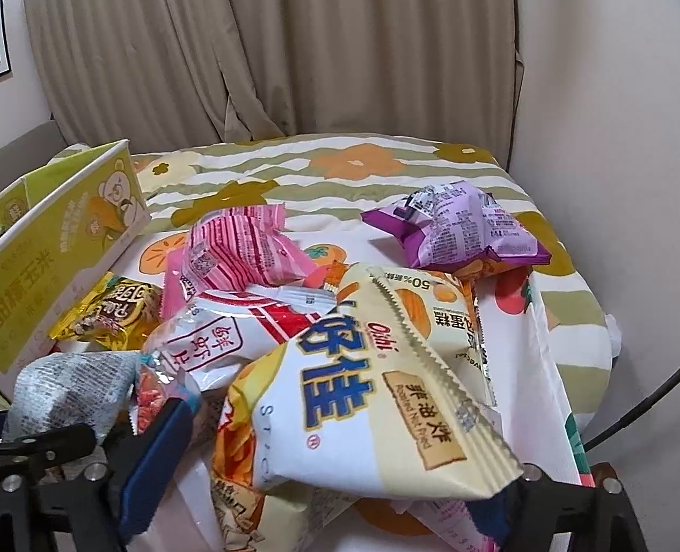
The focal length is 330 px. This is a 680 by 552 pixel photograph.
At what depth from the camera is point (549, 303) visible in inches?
18.90

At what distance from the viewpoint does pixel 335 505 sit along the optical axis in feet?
0.36

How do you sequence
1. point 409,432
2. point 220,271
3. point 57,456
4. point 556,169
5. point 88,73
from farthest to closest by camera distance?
1. point 88,73
2. point 556,169
3. point 220,271
4. point 57,456
5. point 409,432

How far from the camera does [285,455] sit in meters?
0.07

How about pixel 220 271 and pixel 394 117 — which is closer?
pixel 220 271

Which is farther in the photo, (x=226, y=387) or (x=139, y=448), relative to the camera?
(x=226, y=387)

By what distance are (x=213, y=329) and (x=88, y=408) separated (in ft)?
0.30

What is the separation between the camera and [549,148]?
2.823 ft

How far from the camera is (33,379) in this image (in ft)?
0.38

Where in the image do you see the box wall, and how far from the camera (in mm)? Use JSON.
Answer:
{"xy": [41, 265], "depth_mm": 203}

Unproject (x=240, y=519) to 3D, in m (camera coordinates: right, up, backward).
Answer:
(-0.031, -0.077, -0.080)

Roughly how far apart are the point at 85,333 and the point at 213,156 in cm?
107.3

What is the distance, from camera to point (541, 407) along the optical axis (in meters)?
0.14

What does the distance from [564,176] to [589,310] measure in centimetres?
55.5

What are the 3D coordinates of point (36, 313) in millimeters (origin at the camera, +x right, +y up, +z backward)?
(-267, -23, -198)

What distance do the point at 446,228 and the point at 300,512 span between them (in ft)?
0.65

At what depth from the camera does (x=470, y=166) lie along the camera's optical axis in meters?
0.95

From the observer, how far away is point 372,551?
12.1cm
